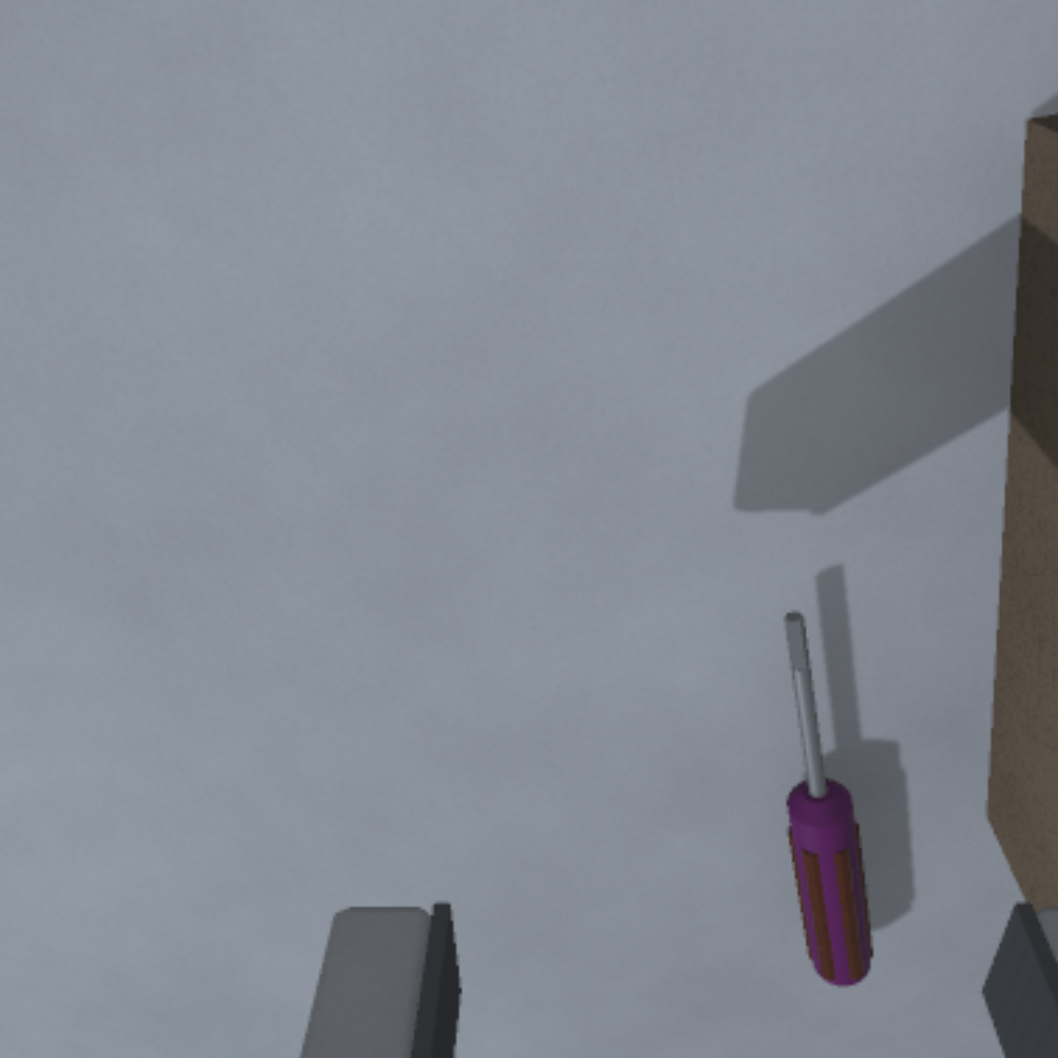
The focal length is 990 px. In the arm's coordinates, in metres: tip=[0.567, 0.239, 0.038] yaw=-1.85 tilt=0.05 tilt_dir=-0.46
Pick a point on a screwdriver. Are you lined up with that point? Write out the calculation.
Screwdriver: pixel (824, 843)
Where the gripper would land: (685, 672)
Error right in the picture ≈ 0.025 m
Error up in the picture ≈ -0.029 m
Picture right, in the arm's axes = (cos(yaw), sin(yaw)) = (cos(-1.85), sin(-1.85)) = (-0.276, -0.961)
Picture up, in the arm's axes = (-sin(yaw), cos(yaw)) = (0.961, -0.276)
Move = error right × picture right + error up × picture up = 0.025 × (-0.276, -0.961) + (-0.029) × (0.961, -0.276) = (-0.035, -0.016) m
Goal = tip + move = (0.567, 0.239) + (-0.035, -0.016) = (0.532, 0.223) m
Length of the move = √((-0.035)² + (-0.016)²) = 0.038 m
Lined up (within 0.02 m)? 0.038 ≥ 0.02, so no
